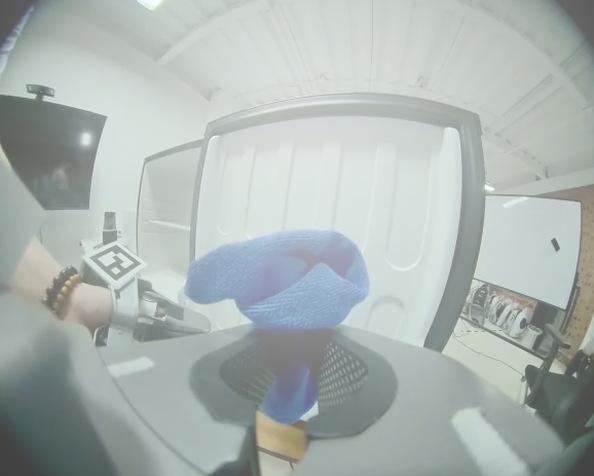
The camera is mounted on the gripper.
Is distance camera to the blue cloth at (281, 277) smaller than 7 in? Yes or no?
Yes.
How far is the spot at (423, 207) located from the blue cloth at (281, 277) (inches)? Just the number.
6.5
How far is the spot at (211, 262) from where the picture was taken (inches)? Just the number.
2.6
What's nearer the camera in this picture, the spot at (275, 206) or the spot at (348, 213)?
spot at (348, 213)
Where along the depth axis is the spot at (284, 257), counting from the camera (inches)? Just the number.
3.0
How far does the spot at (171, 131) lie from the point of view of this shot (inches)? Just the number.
53.9
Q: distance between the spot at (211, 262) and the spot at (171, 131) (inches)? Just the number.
93.4
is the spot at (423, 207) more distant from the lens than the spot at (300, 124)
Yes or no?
No.
